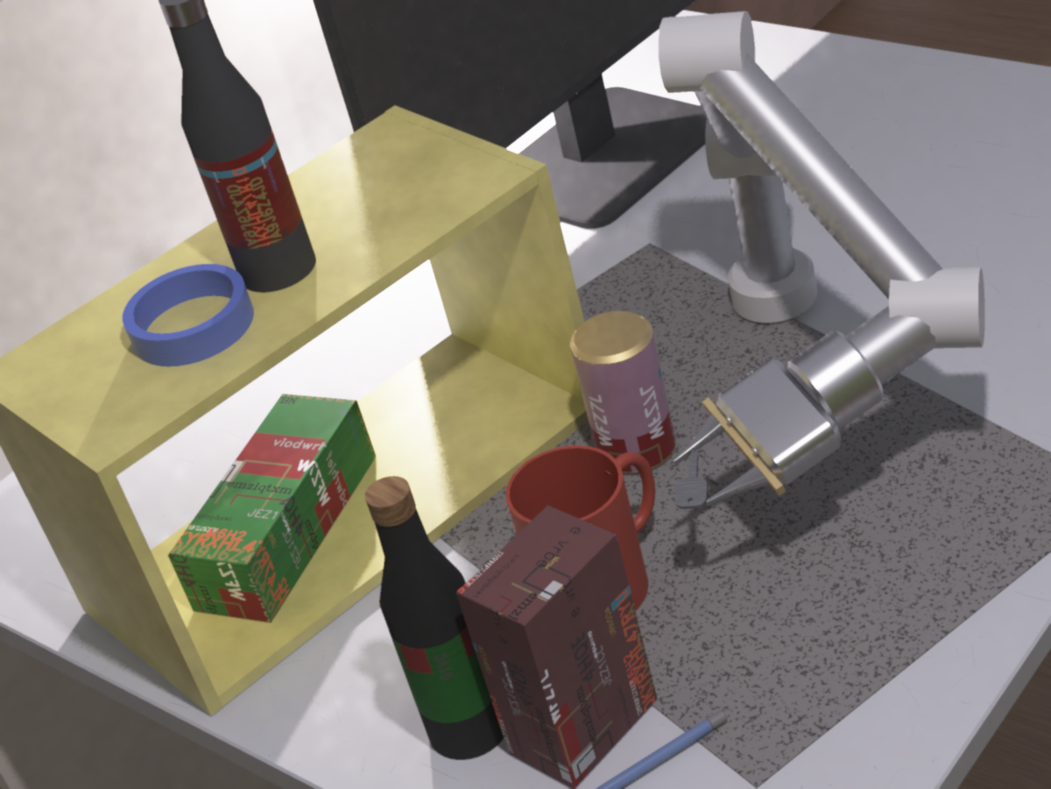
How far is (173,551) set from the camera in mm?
1460

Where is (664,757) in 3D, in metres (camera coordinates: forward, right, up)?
(1.287, 0.095, -0.248)

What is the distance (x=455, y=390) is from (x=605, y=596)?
0.439 m

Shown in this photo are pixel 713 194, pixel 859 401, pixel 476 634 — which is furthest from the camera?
pixel 713 194

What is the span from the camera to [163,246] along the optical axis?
1.795 metres

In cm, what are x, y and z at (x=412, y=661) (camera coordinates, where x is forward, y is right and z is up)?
(127.7, -7.7, -18.1)

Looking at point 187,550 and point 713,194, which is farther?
point 713,194

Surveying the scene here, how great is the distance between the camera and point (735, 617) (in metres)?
1.382

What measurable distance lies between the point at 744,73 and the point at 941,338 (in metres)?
0.245

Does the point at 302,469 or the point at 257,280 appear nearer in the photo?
the point at 257,280

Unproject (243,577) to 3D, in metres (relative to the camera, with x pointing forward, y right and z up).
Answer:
(1.441, -0.216, -0.140)

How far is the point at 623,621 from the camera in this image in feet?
4.180

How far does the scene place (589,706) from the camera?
1274 mm

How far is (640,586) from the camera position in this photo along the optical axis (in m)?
1.407

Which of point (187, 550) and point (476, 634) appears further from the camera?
point (187, 550)

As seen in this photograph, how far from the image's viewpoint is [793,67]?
6.507 ft

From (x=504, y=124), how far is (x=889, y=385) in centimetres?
47.1

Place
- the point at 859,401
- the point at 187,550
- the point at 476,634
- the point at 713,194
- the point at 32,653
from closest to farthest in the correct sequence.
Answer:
the point at 476,634 → the point at 859,401 → the point at 187,550 → the point at 32,653 → the point at 713,194

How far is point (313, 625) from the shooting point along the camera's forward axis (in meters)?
1.460

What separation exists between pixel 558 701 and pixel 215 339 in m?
0.357

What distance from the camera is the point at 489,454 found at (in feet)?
5.157

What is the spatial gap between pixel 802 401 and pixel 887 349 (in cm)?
7.1

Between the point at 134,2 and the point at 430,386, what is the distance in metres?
0.439
